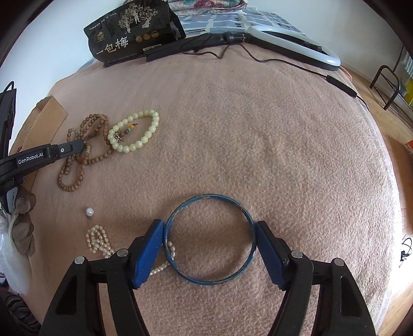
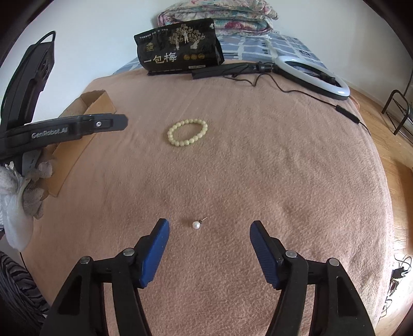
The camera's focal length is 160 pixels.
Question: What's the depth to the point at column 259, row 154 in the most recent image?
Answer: 20.6 centimetres

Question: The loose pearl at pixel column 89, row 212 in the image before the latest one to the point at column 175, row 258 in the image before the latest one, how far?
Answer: 10.0 centimetres

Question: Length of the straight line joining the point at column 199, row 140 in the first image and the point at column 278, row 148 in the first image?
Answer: 7.6 centimetres

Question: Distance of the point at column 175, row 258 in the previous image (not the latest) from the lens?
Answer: 11.1 centimetres

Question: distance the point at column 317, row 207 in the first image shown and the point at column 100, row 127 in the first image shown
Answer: 26.5 centimetres

